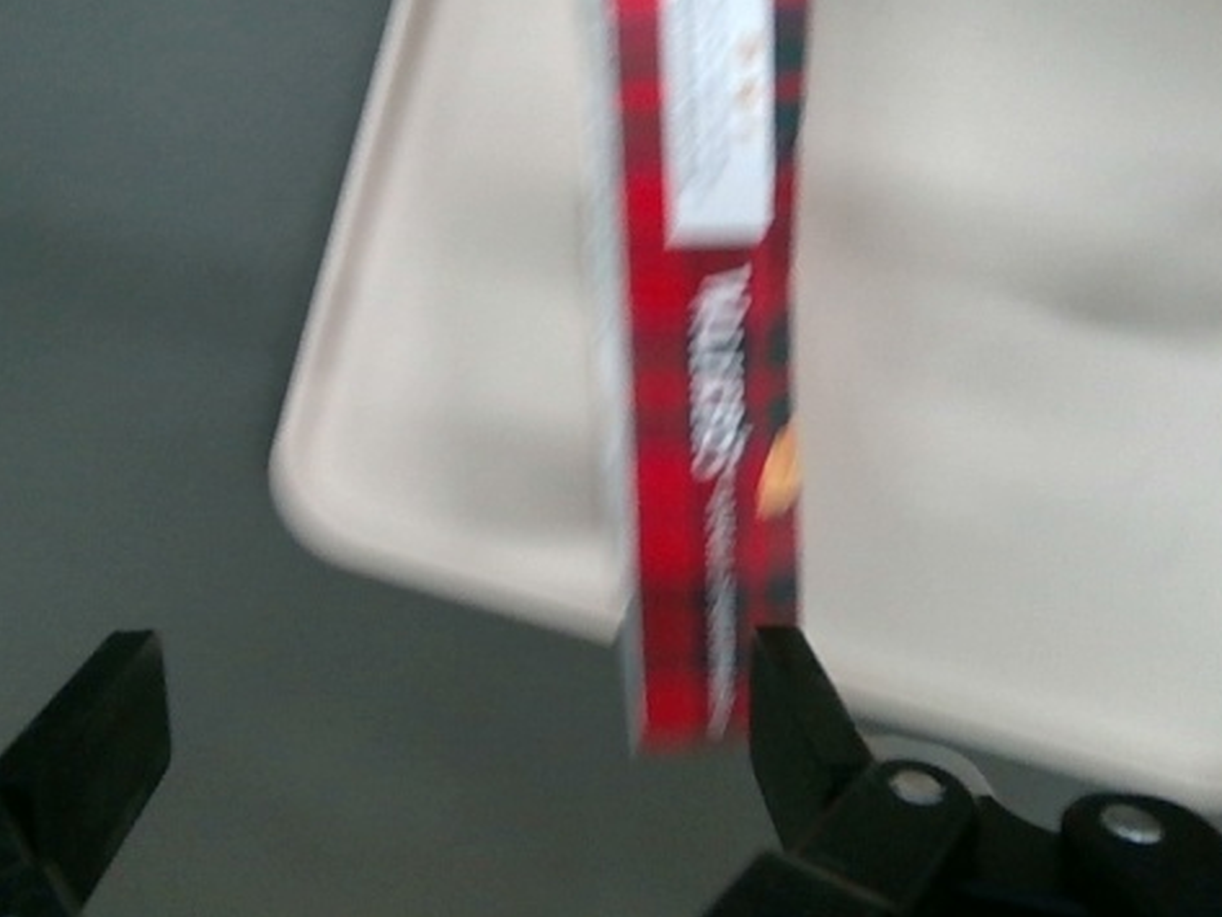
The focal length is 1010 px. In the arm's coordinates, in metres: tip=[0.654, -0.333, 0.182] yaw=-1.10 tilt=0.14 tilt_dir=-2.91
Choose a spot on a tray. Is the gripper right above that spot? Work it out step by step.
Tray: at (466, 275)
Where the gripper would land: (499, 322)
Gap right in the picture ~ -0.010 m
Gap up in the picture ~ 0.015 m
Picture right, in the arm's axes = (cos(yaw), sin(yaw)) = (cos(-1.10), sin(-1.10)) = (0.454, -0.891)
Picture up, in the arm's axes = (-sin(yaw), cos(yaw)) = (0.891, 0.454)
Move = gap right * picture right + gap up * picture up = -0.010 * (0.454, -0.891) + 0.015 * (0.891, 0.454) = (0.009, 0.016) m
New position = tip + move = (0.654, -0.333) + (0.009, 0.016) = (0.663, -0.317) m
Length of the move = sqrt(0.009**2 + 0.016**2) = 0.018 m
Lined up (within 0.02 m)? 0.018 < 0.02, so yes
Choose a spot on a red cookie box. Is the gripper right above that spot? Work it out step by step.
Red cookie box: at (709, 251)
Where the gripper would land: (499, 322)
Gap right in the picture ~ 0.051 m
Gap up in the picture ~ 0.045 m
Picture right, in the arm's axes = (cos(yaw), sin(yaw)) = (cos(-1.10), sin(-1.10)) = (0.454, -0.891)
Picture up, in the arm's axes = (-sin(yaw), cos(yaw)) = (0.891, 0.454)
Move = gap right * picture right + gap up * picture up = 0.051 * (0.454, -0.891) + 0.045 * (0.891, 0.454) = (0.063, -0.025) m
New position = tip + move = (0.654, -0.333) + (0.063, -0.025) = (0.717, -0.358) m
Length of the move = sqrt(0.063**2 + (-0.025)**2) = 0.068 m
Lined up (within 0.02 m)? 0.068 >= 0.02, so no
